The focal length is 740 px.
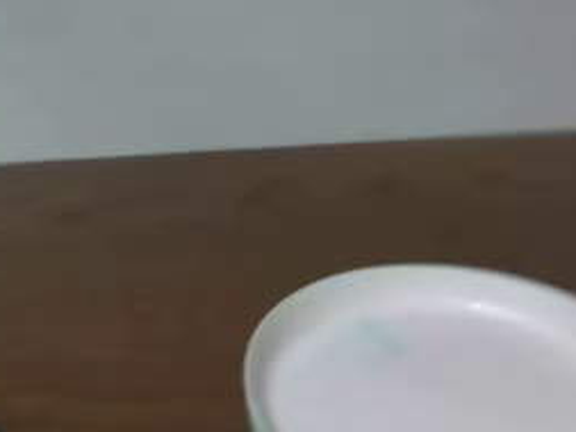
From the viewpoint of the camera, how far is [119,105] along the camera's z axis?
58.2 centimetres

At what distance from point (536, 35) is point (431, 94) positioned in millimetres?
82

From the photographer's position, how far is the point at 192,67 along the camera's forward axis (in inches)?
22.64

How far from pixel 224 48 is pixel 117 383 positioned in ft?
0.990

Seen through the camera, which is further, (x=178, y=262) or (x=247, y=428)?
(x=178, y=262)

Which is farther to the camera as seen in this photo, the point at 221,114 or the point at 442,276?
the point at 221,114

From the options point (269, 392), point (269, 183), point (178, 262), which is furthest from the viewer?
point (269, 183)

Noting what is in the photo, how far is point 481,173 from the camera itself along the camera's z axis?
57.0 centimetres

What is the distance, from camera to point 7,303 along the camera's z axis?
420mm

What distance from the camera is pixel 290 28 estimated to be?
57.2cm

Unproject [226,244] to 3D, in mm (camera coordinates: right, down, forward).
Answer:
(-41, 19, 483)

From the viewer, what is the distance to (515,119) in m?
0.623

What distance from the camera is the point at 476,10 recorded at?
581 mm

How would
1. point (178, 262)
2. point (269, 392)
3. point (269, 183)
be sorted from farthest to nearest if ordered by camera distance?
point (269, 183), point (178, 262), point (269, 392)

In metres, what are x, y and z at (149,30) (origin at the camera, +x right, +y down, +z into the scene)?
(-0.106, -0.141, 0.558)

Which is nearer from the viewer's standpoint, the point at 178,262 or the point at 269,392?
the point at 269,392

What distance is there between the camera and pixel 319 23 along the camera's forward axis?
22.55 inches

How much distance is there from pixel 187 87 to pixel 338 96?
11.7 cm

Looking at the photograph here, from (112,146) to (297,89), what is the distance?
0.154 m

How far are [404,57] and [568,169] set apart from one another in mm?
141

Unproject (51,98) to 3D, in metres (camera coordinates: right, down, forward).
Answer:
(-0.189, -0.095, 0.574)

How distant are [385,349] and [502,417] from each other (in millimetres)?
59

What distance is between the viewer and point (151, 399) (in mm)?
351
